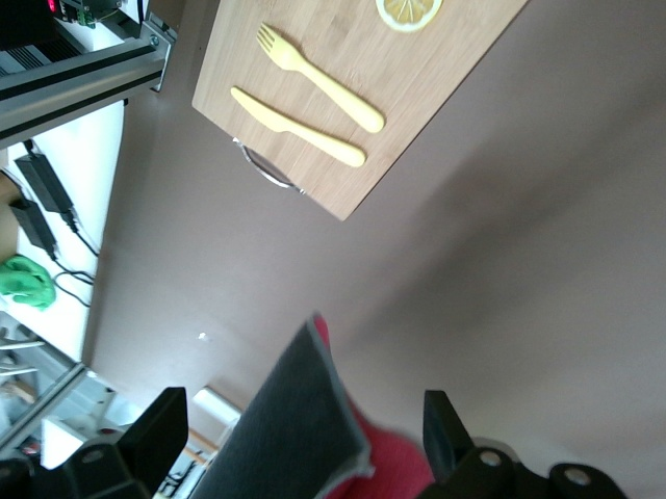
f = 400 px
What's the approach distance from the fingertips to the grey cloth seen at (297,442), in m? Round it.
0.05 metres

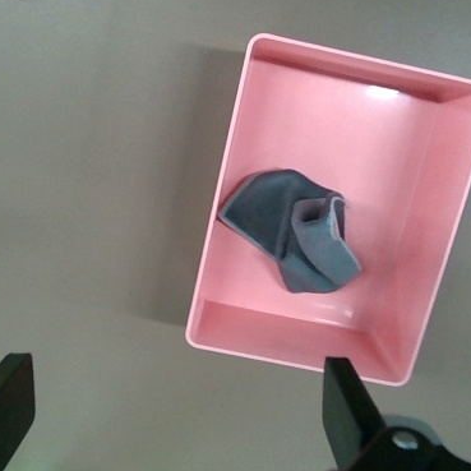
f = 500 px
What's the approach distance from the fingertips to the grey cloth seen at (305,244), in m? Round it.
0.35 metres

